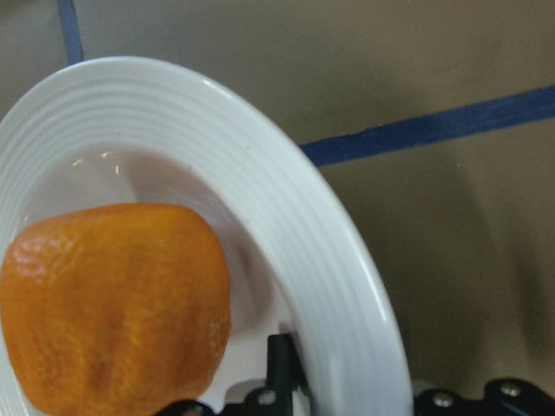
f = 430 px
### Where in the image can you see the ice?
can't see any ice

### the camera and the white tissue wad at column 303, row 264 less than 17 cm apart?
white tissue wad not found

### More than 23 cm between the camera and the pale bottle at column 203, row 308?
no pale bottle in this image

